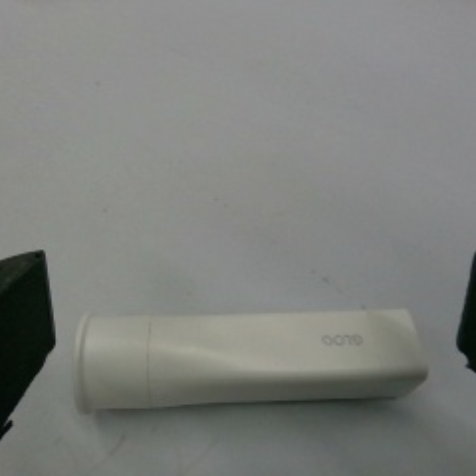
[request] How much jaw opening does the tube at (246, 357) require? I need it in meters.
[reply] approximately 0.023 metres
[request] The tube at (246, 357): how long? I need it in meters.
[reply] approximately 0.087 metres
